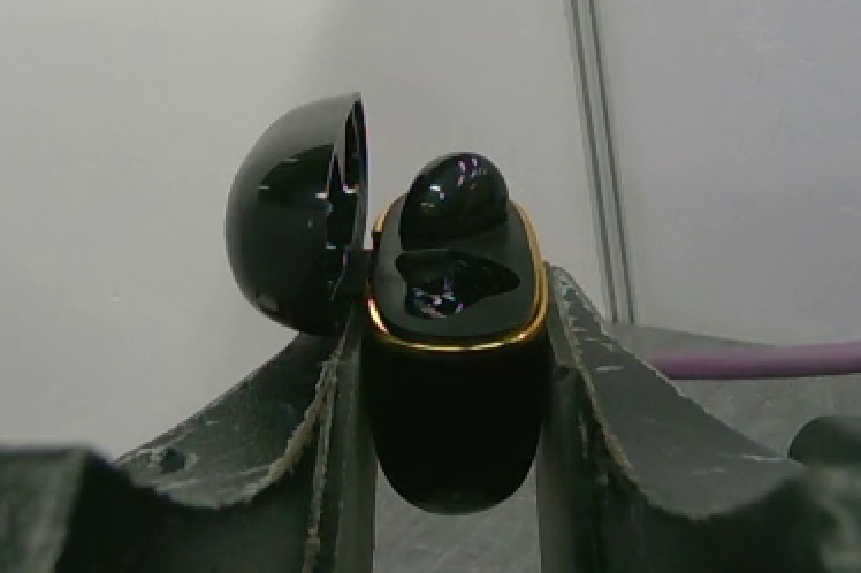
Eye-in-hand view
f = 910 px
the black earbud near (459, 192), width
About 1.7 centimetres
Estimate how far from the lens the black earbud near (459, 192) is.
About 13.7 centimetres
